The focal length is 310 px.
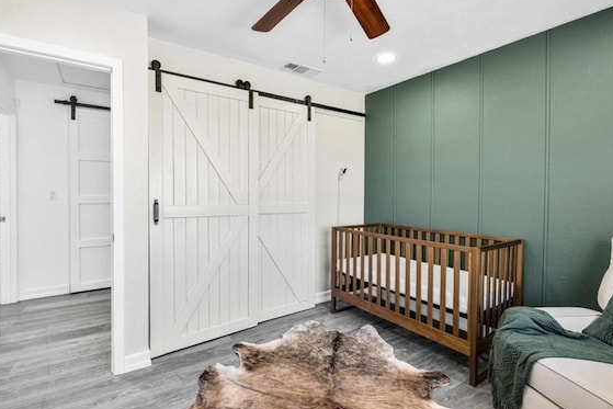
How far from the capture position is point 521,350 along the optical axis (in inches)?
67.5

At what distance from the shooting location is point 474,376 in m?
2.16

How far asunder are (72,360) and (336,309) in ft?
7.86

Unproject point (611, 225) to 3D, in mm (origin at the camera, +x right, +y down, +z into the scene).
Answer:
(2049, 140, 2199)

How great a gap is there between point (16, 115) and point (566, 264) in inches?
218

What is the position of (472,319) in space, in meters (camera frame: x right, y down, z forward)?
(1.14, 0.80, 2.21)

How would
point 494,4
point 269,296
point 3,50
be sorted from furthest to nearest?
point 269,296 → point 494,4 → point 3,50

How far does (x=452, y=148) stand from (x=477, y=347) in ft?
5.94

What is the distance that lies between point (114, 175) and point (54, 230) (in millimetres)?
2392

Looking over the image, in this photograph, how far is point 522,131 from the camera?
8.60ft

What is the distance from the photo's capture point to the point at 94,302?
11.6ft

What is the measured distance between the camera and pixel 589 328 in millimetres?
1879

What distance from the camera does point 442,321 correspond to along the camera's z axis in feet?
7.90

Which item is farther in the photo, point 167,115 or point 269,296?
point 269,296

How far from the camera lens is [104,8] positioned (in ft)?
6.68

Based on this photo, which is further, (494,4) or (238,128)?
(238,128)

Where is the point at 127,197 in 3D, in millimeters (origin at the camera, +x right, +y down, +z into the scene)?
(-1285, -47, 2159)

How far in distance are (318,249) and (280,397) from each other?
2.20 m

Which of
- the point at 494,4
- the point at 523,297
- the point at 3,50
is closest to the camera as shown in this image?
the point at 3,50

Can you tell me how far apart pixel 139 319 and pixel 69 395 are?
56 centimetres

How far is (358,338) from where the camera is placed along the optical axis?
2492mm

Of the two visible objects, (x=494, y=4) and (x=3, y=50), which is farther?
(x=494, y=4)

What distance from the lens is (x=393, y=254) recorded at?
3577 millimetres
